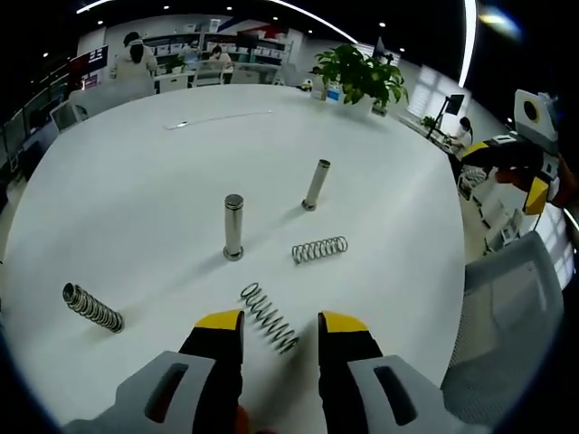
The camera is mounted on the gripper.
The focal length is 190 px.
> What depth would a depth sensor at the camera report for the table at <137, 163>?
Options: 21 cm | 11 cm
21 cm
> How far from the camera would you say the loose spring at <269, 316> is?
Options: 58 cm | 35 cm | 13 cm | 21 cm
13 cm
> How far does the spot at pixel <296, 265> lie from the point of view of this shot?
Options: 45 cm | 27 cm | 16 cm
16 cm
